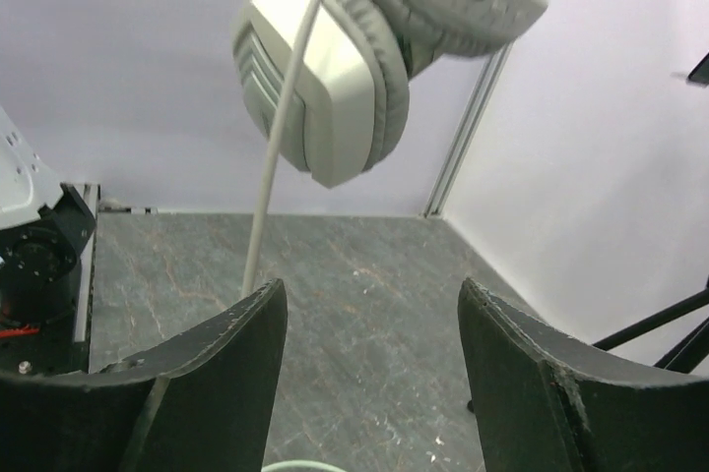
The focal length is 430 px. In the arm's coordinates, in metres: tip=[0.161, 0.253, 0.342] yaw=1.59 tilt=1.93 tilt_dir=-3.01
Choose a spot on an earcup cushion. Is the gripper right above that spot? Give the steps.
Earcup cushion: at (368, 27)
Spot straight below the gripper: below the picture
Offset right in the picture: about -0.025 m
Offset up in the picture: about 0.053 m
Picture right, in the arm's axes = (cos(yaw), sin(yaw)) = (cos(1.59), sin(1.59)) = (-0.019, 1.000)
Picture up, in the arm's axes = (-sin(yaw), cos(yaw)) = (-1.000, -0.019)
Move = offset right * picture right + offset up * picture up = -0.025 * (-0.019, 1.000) + 0.053 * (-1.000, -0.019) = (-0.053, -0.026) m
New position = tip + move = (0.161, 0.253) + (-0.053, -0.026) = (0.108, 0.227) m
Distance to move = sqrt((-0.053)^2 + (-0.026)^2) = 0.059 m
Lined up (within 0.02 m)? 0.059 >= 0.02, so no
